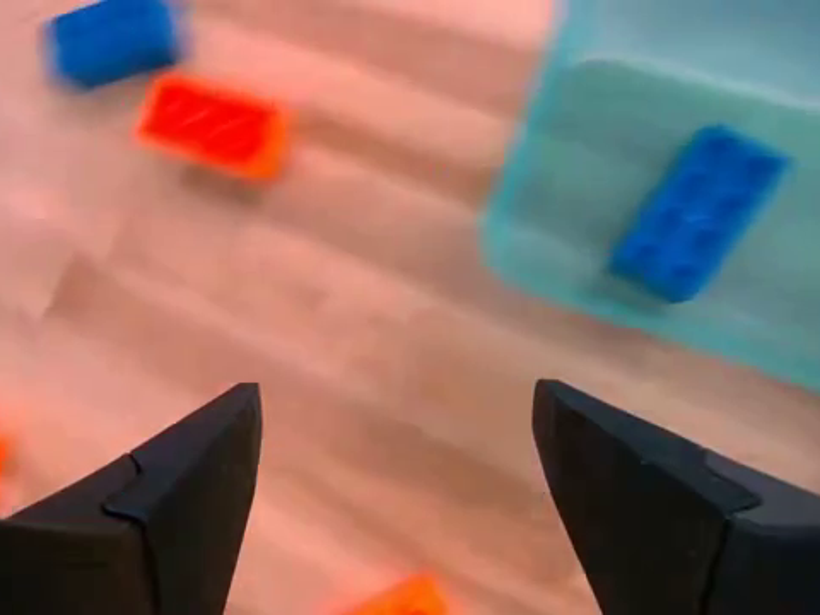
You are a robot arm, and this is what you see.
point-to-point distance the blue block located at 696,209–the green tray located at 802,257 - 56 millimetres
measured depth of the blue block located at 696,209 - 217 millimetres
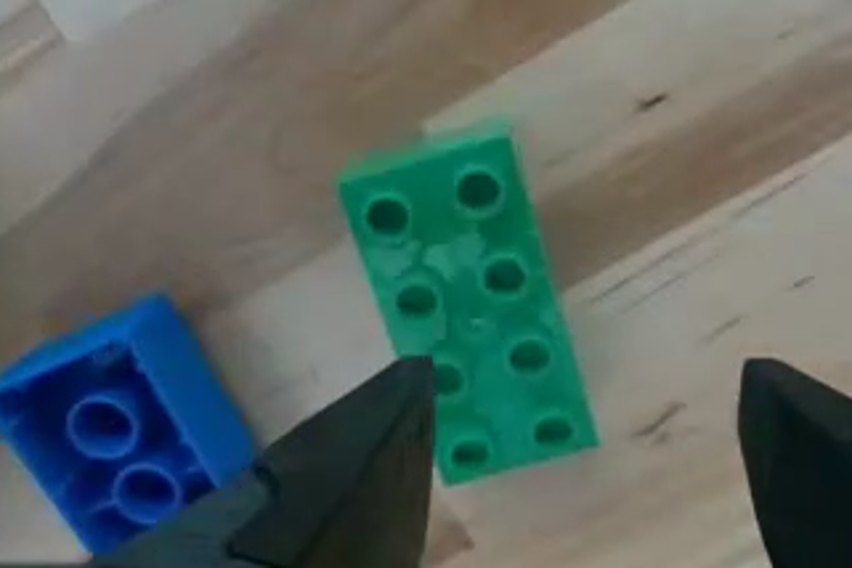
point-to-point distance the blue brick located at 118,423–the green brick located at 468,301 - 70 millimetres
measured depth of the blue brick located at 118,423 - 158 millimetres
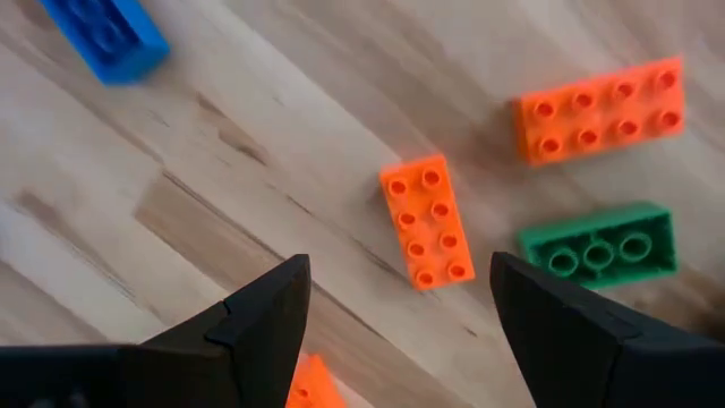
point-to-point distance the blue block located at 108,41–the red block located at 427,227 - 180 millimetres
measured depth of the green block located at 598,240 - 168 millimetres
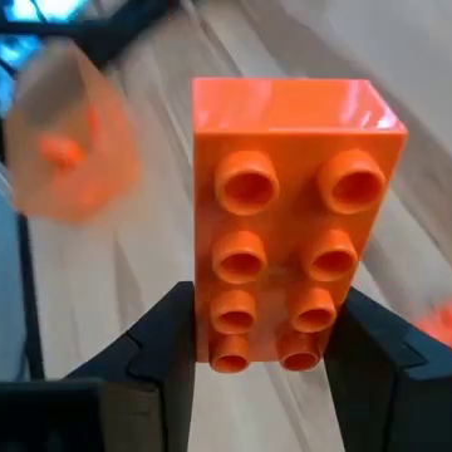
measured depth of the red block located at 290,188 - 65 millimetres
